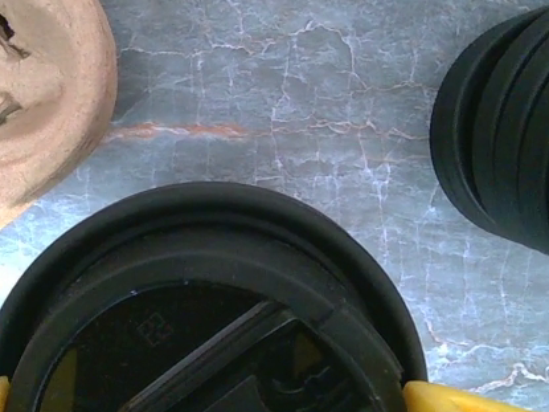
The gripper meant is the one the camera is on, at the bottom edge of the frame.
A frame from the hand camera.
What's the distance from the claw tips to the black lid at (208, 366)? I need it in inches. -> 0.6
